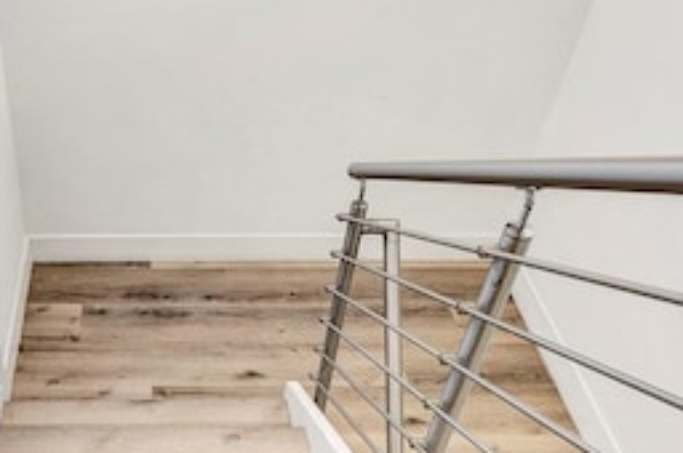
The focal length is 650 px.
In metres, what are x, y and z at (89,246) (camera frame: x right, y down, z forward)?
(-1.31, 0.10, 3.16)

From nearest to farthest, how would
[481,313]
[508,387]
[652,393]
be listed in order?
[652,393] → [481,313] → [508,387]

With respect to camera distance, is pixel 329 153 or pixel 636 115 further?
pixel 329 153

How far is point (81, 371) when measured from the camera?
8.37 ft

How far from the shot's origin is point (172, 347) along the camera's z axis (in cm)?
278

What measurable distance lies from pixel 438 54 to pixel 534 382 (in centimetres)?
144

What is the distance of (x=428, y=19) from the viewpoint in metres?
2.98

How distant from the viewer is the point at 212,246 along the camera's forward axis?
3.32m

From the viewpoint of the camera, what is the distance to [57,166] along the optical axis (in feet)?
9.57

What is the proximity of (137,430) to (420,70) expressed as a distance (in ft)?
6.40

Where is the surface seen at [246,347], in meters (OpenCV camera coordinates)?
(-0.44, 0.55, 2.86)

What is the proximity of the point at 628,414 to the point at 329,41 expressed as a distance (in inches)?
70.9

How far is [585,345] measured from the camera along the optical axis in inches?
110

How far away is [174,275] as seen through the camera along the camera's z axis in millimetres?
3217

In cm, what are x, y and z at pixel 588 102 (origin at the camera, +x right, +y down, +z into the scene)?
(90, -46, 303)

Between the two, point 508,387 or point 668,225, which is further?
point 508,387

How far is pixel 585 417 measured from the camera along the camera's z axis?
8.85 feet

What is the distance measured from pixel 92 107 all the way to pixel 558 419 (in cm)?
236

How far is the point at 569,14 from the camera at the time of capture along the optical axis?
3.07 metres

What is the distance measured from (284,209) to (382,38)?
88 centimetres

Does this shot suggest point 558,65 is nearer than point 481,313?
No

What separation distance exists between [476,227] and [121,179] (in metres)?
1.80

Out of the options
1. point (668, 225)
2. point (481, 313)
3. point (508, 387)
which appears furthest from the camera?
point (508, 387)
